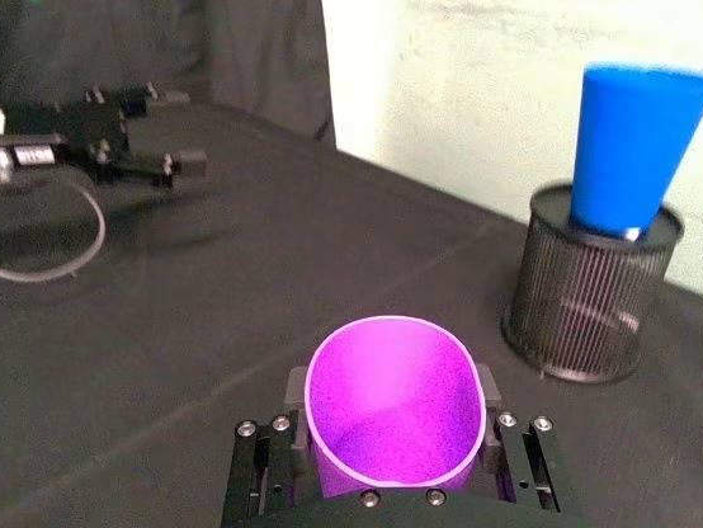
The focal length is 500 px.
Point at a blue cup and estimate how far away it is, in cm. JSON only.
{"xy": [640, 112], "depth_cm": 24.0}
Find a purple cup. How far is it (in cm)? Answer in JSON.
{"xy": [395, 395], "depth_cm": 17.7}
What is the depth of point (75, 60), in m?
0.733
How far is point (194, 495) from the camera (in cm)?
23.4
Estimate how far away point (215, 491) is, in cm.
23.6
